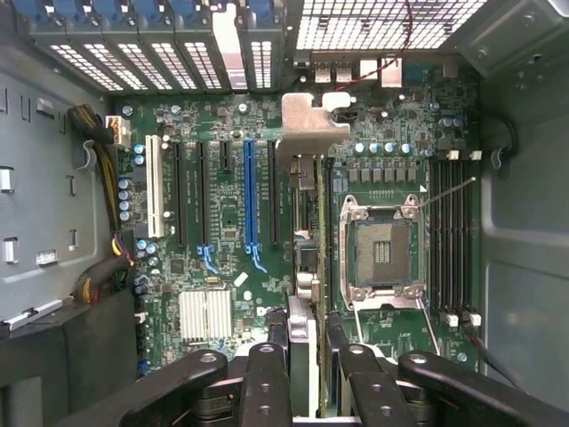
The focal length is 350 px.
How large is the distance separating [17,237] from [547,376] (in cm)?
35.3

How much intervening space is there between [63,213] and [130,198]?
6.9 cm

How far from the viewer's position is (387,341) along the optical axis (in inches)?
12.45

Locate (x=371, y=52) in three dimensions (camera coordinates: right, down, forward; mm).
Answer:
(69, -130, 272)

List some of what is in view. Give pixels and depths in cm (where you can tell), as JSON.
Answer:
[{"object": "motherboard", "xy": [231, 266], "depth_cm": 30.9}, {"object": "gpu", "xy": [307, 266]}]

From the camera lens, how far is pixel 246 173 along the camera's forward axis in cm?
29.7

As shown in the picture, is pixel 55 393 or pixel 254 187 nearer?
pixel 55 393

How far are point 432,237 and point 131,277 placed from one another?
0.263 m

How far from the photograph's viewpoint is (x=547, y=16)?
186 mm

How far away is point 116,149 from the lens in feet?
0.992

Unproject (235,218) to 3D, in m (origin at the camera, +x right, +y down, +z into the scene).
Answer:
(-0.042, 0.000, 0.308)

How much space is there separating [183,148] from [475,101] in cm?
26.3

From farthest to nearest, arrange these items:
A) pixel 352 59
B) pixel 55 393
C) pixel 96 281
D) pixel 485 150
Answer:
pixel 485 150, pixel 352 59, pixel 96 281, pixel 55 393

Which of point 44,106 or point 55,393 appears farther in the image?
point 44,106

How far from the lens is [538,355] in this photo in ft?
0.826

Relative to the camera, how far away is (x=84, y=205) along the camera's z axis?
0.263 m

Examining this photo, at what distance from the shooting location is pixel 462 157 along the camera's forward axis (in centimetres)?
29.7

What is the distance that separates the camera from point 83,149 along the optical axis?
261mm
